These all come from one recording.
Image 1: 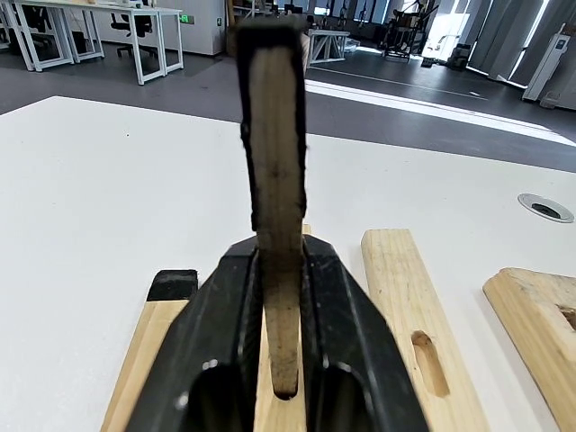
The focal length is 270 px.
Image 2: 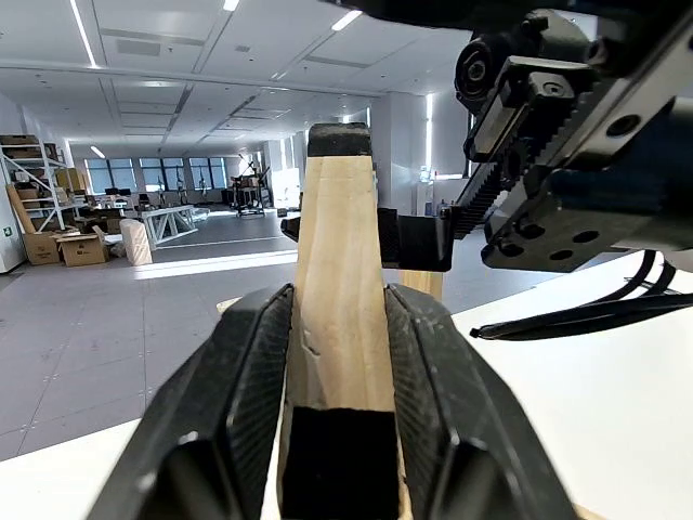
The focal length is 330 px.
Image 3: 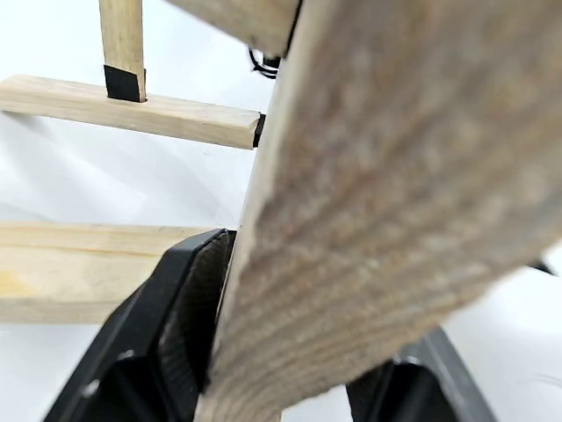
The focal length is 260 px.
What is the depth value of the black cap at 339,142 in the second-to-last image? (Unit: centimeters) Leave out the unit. 12.6
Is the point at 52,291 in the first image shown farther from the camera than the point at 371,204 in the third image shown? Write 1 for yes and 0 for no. 1
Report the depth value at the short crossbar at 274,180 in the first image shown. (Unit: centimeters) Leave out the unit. 6.1
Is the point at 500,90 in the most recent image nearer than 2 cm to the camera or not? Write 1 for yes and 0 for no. 0
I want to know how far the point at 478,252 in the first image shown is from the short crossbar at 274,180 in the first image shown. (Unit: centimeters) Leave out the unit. 22.5
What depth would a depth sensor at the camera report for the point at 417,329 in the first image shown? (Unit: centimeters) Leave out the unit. 13.5
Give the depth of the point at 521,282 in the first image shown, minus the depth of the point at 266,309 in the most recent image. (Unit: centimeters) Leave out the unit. 11.5
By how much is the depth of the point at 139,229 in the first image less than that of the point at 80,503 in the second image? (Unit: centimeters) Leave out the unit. 12.9
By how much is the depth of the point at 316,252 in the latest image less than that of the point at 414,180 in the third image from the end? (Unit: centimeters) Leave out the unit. 24.9
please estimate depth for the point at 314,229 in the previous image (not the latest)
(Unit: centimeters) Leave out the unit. 10.9
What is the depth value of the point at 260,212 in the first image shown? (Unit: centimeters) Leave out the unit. 6.5
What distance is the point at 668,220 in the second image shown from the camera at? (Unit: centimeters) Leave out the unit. 10.1
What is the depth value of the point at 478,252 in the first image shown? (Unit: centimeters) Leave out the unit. 22.0
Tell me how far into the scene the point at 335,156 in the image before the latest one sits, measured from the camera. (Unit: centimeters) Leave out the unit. 12.3
